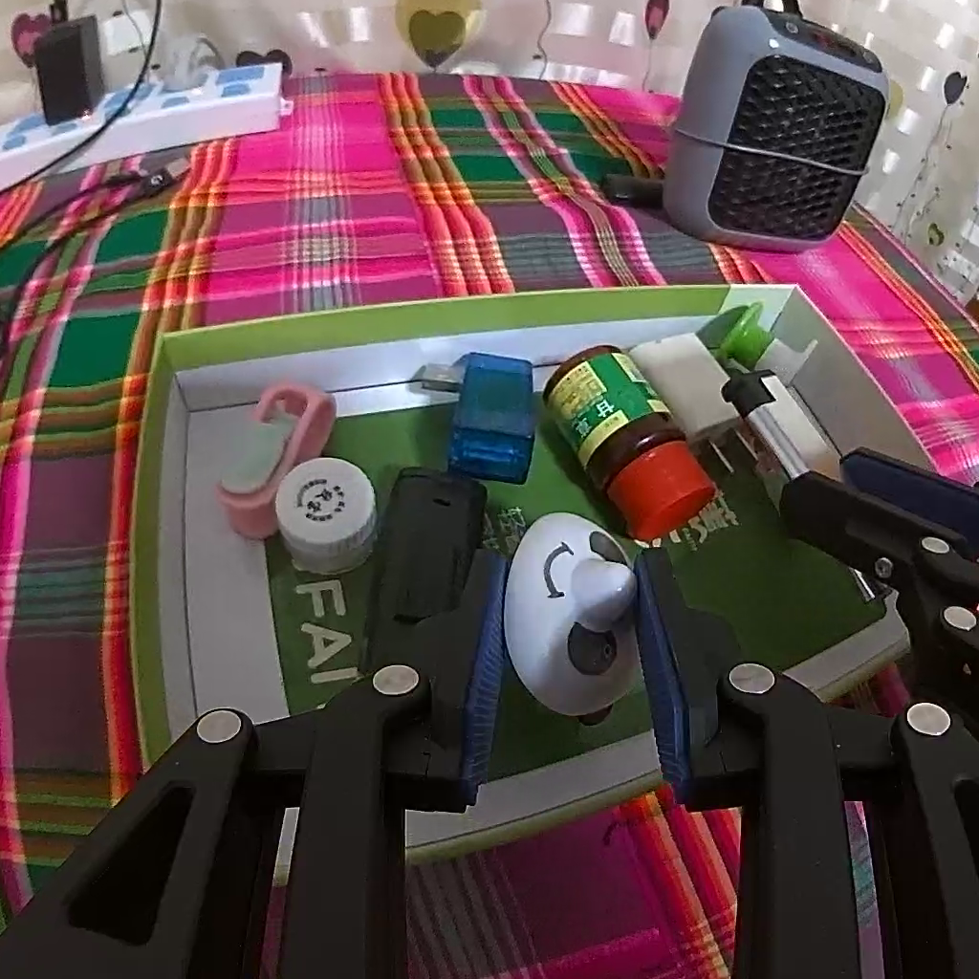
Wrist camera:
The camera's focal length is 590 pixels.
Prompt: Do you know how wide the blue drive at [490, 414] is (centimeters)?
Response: Approximately 2.3 cm

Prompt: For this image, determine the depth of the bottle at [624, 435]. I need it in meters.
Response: Approximately 0.164 m

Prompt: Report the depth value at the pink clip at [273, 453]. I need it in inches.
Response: Approximately 5.6 in

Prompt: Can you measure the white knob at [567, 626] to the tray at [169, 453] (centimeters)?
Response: Approximately 12.3 cm

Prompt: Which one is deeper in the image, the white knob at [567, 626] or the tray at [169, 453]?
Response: The tray

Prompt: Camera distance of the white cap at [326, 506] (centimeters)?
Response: Approximately 13.9 cm

